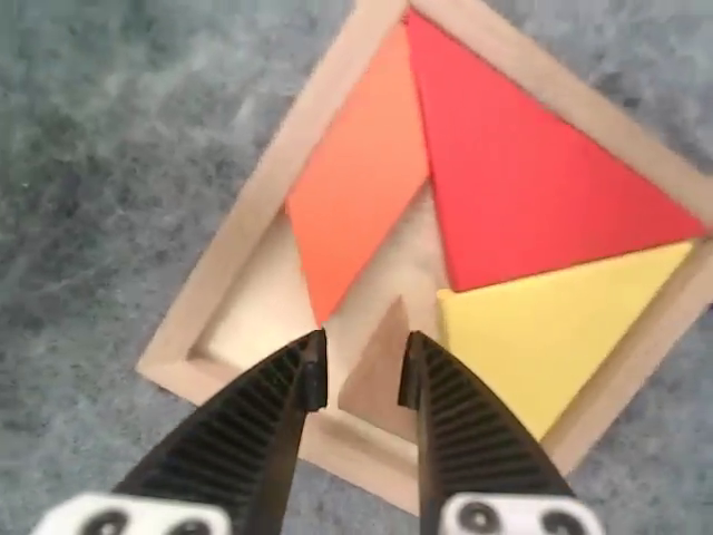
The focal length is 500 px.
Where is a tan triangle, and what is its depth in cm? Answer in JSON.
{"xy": [370, 389], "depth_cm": 14.3}
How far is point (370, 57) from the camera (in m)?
0.117
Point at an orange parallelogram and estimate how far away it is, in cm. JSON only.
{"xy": [364, 172], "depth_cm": 12.2}
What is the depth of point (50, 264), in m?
0.131
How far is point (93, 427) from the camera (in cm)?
14.2
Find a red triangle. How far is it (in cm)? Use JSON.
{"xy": [533, 200], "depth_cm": 12.5}
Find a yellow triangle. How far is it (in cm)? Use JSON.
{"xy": [536, 334], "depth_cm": 13.5}
